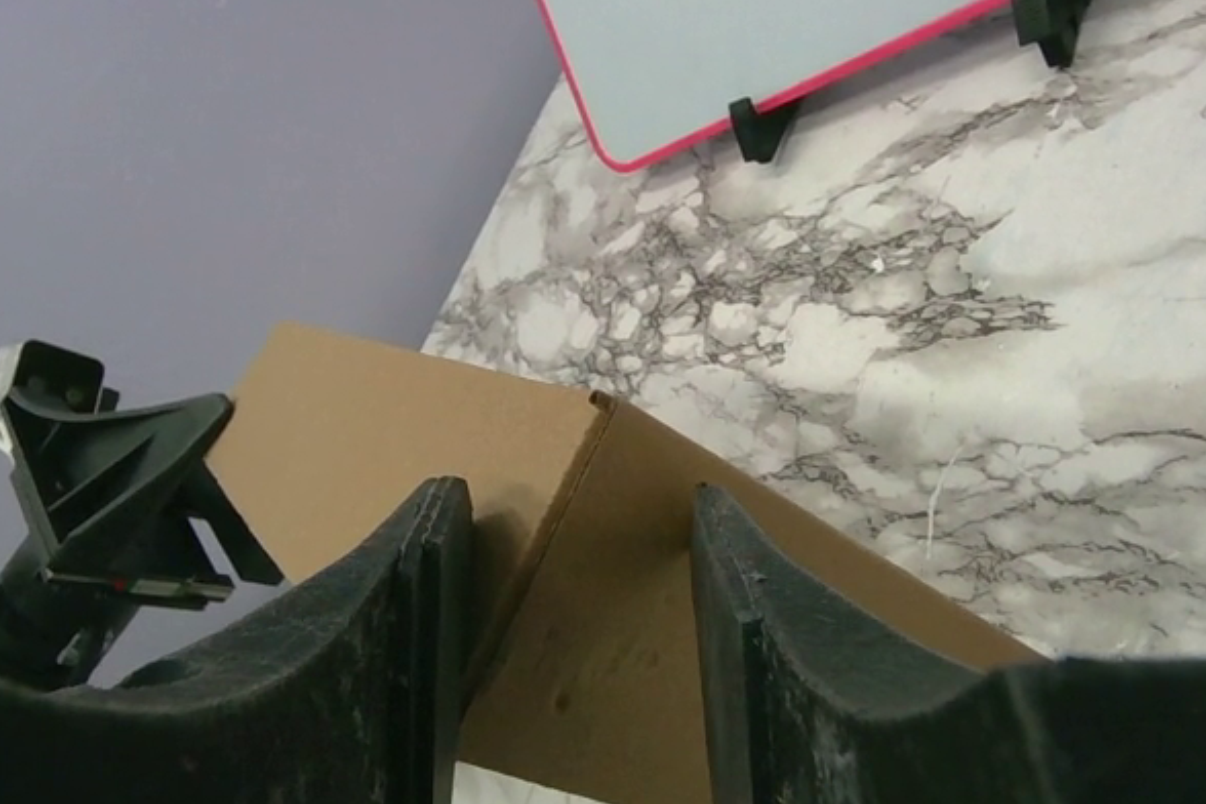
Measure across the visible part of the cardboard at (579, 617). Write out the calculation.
Actual span ≈ 5.9 cm
Endpoints: (489, 767), (686, 441)
Span in the image = √((686 − 489)² + (767 − 441)²) = 381 px
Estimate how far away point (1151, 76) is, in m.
0.309
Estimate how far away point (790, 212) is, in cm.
43.7
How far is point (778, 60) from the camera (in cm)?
43.0
